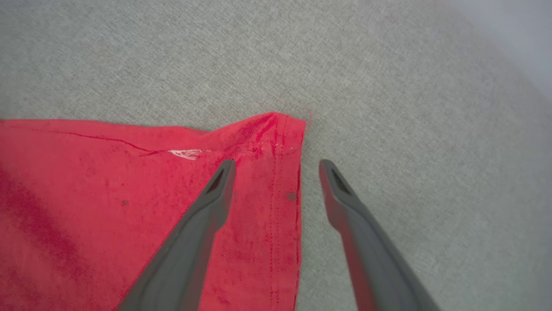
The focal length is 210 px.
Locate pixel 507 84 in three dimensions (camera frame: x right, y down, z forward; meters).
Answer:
(0.220, -0.064, 0.186)

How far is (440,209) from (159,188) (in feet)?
0.706

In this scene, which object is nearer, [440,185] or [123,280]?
[123,280]

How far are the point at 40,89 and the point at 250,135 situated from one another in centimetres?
14.8

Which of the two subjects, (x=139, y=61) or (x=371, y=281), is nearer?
(x=371, y=281)

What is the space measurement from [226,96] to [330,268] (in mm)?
146

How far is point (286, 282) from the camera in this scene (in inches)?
5.90

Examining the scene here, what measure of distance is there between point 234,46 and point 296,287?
0.585ft

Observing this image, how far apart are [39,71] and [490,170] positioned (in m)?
0.358

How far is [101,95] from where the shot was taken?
139 mm

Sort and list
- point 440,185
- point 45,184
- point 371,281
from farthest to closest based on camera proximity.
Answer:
point 440,185
point 45,184
point 371,281

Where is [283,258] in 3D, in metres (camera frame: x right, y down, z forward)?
(0.007, 0.075, 0.149)

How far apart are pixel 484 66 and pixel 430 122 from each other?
3.41 inches

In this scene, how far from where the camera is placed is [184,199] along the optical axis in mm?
143

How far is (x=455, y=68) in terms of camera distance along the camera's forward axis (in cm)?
17.6

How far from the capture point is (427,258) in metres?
0.164

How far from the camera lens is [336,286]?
0.155 metres

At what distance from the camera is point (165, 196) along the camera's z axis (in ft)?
0.465

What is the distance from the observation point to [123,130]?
13.9 centimetres

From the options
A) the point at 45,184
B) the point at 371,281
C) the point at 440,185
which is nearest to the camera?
the point at 371,281

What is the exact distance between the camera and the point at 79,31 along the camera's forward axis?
0.138 m

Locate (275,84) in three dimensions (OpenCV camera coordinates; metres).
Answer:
(0.001, -0.049, 0.151)

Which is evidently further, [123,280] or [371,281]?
[123,280]
